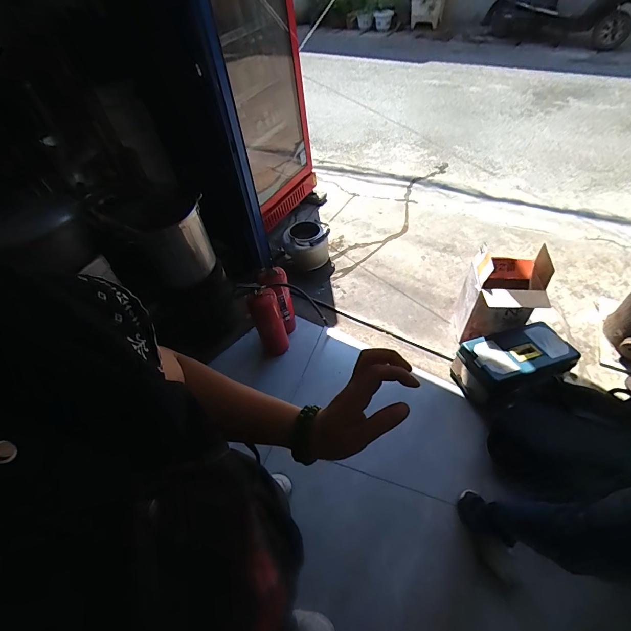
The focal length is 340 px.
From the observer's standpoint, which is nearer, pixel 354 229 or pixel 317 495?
pixel 317 495

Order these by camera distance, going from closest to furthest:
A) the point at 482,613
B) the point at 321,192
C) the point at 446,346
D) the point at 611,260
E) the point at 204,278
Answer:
the point at 482,613 → the point at 204,278 → the point at 446,346 → the point at 611,260 → the point at 321,192

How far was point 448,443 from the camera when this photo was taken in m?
1.430

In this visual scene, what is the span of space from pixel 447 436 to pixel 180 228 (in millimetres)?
1350

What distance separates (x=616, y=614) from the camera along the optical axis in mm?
951

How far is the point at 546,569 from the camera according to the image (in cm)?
105.5

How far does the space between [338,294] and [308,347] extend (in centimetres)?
40.1

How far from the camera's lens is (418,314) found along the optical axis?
186.7cm

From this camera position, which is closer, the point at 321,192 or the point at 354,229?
the point at 354,229

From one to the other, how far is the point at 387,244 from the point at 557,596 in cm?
190.7

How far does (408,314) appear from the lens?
1870 millimetres

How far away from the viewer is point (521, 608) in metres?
1.043

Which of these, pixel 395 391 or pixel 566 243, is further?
pixel 566 243

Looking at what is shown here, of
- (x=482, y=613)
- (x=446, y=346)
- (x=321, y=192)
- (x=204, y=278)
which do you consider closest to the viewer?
(x=482, y=613)

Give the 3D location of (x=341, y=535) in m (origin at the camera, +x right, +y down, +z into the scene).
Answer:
(0.098, 0.822, 1.271)

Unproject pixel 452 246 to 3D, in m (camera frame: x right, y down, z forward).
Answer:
(0.896, -0.451, 2.229)

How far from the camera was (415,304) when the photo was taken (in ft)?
6.223

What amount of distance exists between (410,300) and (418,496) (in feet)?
3.300

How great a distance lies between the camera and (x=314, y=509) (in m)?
1.325

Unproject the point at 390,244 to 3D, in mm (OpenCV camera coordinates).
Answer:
(524, -492, 2363)

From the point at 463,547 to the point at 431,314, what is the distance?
1067mm

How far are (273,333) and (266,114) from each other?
1.621 metres

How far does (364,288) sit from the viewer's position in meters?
2.006
